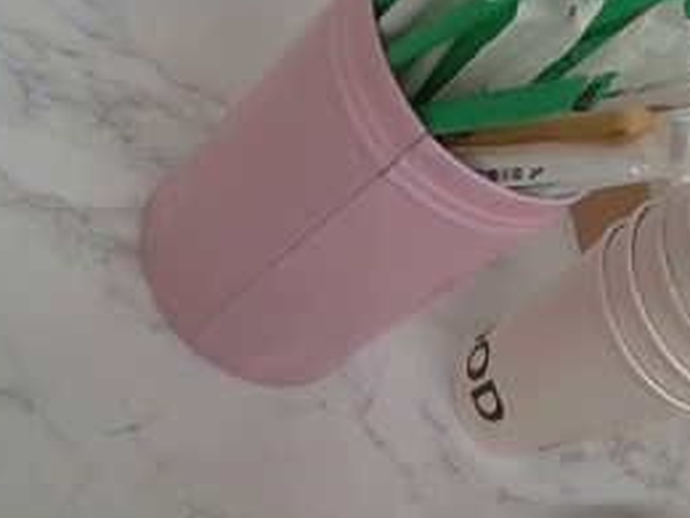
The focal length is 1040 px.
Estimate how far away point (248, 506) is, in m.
0.394
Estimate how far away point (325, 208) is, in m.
0.330
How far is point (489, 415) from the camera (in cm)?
46.8
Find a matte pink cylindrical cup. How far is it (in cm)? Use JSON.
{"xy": [319, 221], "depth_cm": 33.5}
